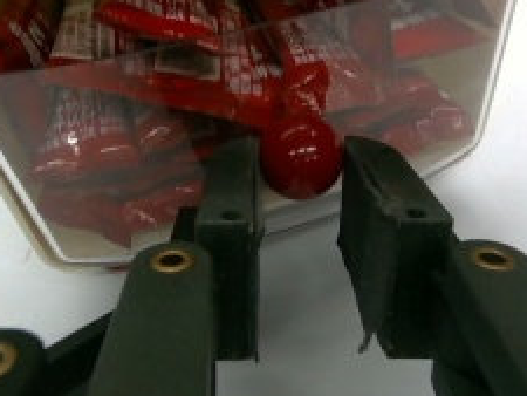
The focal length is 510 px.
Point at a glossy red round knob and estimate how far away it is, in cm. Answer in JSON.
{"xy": [298, 141], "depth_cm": 8.8}
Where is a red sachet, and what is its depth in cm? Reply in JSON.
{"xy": [90, 144], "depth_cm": 11.3}
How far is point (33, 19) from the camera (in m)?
0.119
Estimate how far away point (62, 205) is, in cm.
11.8
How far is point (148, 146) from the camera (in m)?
0.117
